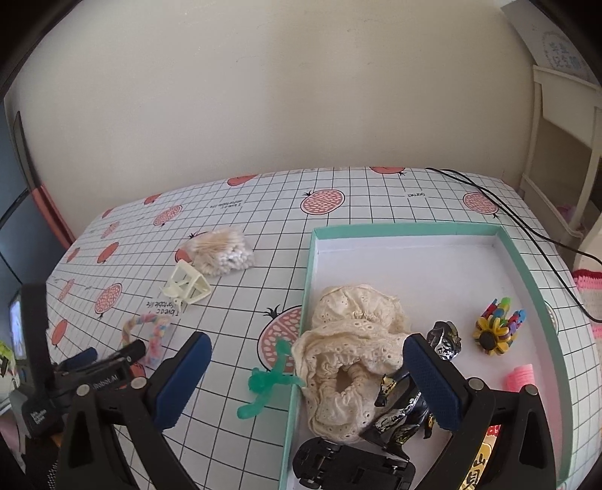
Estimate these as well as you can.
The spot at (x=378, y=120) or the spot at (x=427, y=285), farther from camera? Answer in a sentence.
Of the spot at (x=378, y=120) and the spot at (x=427, y=285), the more distant from the viewpoint is the spot at (x=378, y=120).
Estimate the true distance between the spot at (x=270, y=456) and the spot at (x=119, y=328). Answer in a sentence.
The vector from the spot at (x=270, y=456) to the spot at (x=119, y=328) has a length of 0.25 meters.
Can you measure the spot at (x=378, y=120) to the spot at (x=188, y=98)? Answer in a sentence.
The distance from the spot at (x=378, y=120) to the spot at (x=188, y=98) is 0.42 meters.
